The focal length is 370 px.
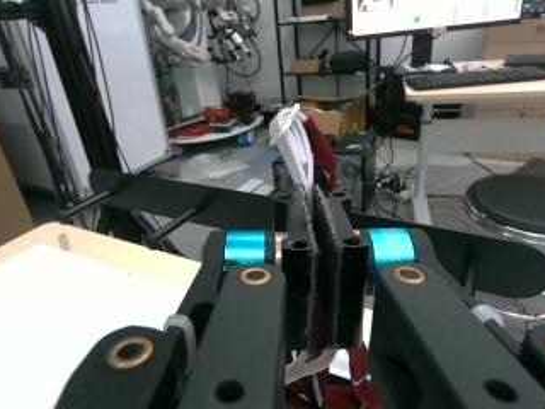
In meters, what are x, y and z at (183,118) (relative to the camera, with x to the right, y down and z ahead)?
(-0.695, -0.669, 2.873)

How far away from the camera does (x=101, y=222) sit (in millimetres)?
1324

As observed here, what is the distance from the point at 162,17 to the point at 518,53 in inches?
82.02

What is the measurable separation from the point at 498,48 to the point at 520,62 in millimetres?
686

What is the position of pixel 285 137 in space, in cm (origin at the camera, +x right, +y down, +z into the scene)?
(0.4, -2.2, 12.0)

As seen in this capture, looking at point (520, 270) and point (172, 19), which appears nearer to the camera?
point (520, 270)

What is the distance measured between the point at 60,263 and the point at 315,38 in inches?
117.39

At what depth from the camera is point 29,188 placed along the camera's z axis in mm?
2120

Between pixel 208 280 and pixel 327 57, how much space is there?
3.063m

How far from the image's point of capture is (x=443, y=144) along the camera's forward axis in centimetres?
165.2

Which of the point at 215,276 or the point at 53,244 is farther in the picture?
the point at 53,244

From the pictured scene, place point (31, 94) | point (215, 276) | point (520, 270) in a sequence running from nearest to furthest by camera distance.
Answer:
point (215, 276) < point (520, 270) < point (31, 94)

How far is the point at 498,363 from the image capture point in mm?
50

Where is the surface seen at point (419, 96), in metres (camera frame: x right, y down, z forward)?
(0.473, -0.348, 1.188)

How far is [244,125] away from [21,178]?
1.546 meters

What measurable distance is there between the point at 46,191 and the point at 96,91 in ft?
3.829

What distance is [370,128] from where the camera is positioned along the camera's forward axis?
2.550 m

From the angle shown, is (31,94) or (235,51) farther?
(235,51)

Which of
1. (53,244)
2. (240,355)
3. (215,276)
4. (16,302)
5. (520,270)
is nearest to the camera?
(240,355)

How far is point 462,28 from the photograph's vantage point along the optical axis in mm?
1380

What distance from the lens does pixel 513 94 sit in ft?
3.603

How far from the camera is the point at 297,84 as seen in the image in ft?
10.415

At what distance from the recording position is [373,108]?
8.678ft
